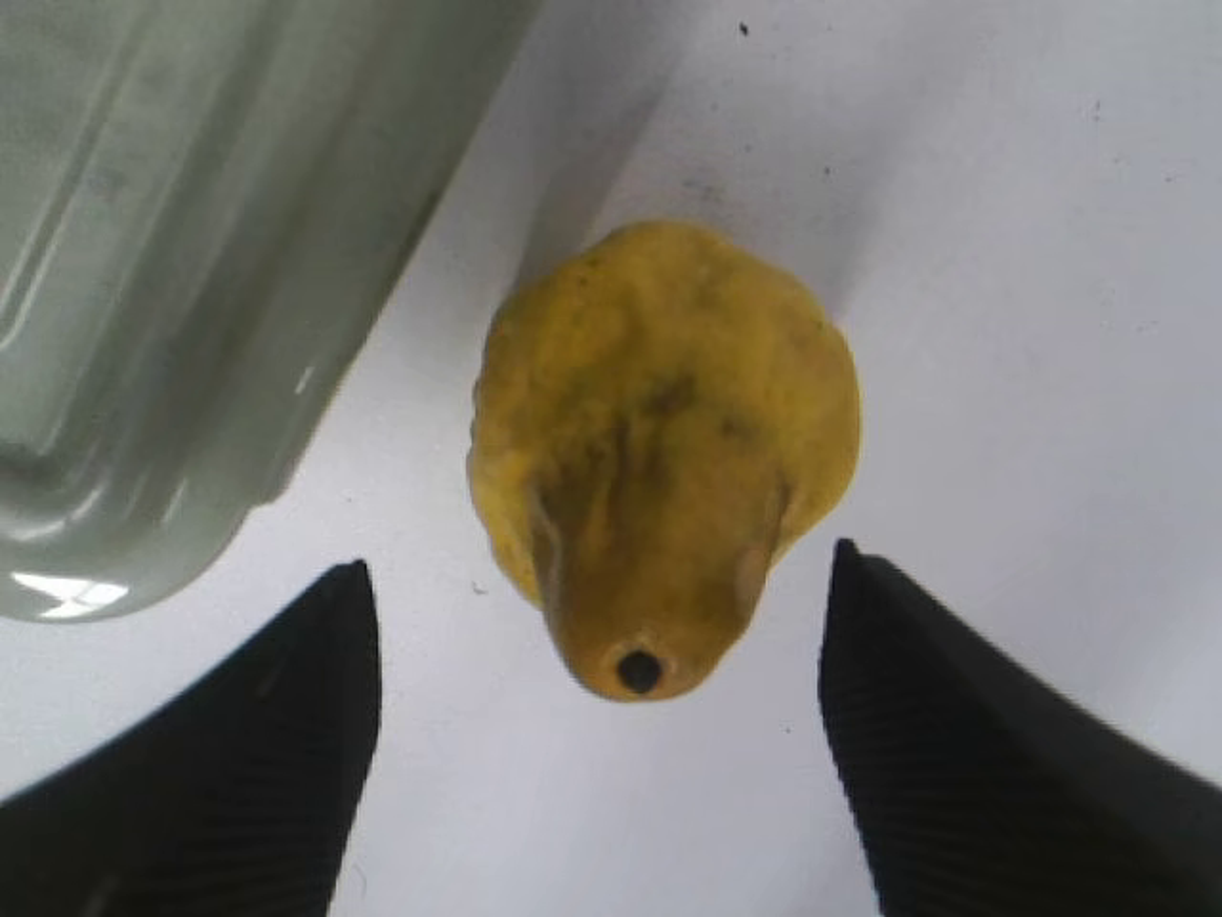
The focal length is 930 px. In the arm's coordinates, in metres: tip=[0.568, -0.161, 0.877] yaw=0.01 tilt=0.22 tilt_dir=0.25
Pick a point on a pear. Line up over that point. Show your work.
Pear: at (659, 438)
Where the gripper would land: (606, 620)
Error right in the image: about 0.012 m
Error up in the image: about 0.017 m
Image right, in the arm's axes = (cos(yaw), sin(yaw)) = (cos(0.01), sin(0.01)) = (1.000, 0.010)
Image up, in the arm's axes = (-sin(yaw), cos(yaw)) = (-0.010, 1.000)
Move = error right * image right + error up * image up = 0.012 * (1.000, 0.010) + 0.017 * (-0.010, 1.000) = (0.012, 0.017) m
Goal = tip + move = (0.568, -0.161) + (0.012, 0.017) = (0.580, -0.144) m
Distance to move = sqrt(0.012^2 + 0.017^2) = 0.021 m
Lined up to begin with (within 0.02 m)? 0.021 >= 0.02, so no
